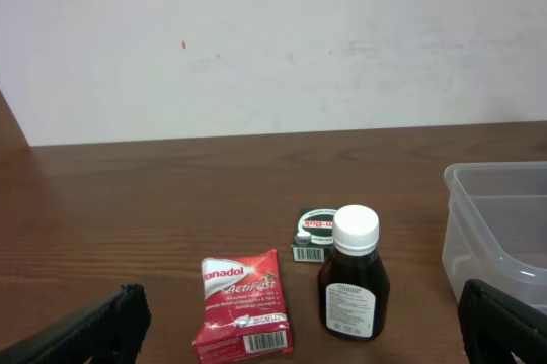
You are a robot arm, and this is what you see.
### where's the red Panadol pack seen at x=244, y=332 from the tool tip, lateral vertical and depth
Left: 3.6 centimetres, down: 12.9 centimetres, forward: 9.4 centimetres.

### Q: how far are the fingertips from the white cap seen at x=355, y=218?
12.5 centimetres.

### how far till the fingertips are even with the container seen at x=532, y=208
19.2 centimetres.

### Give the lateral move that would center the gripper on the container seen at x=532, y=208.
Right: 22.1 centimetres.

